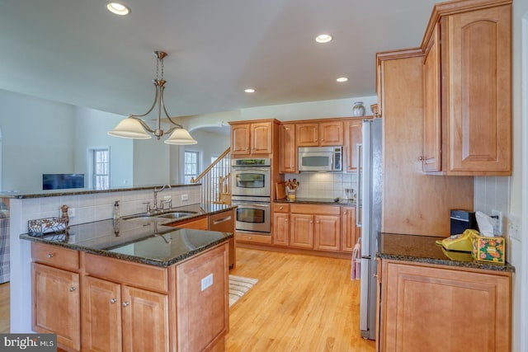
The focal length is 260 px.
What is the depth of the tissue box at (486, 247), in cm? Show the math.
Edge pixels: (472, 248), (505, 248)
Physical size ≈ 18.1 cm
Apparent size = 505 - 472 = 33 px
Distance = focal length * physical size / apparent size = 260 * 18.1 / 33 = 142.6 cm
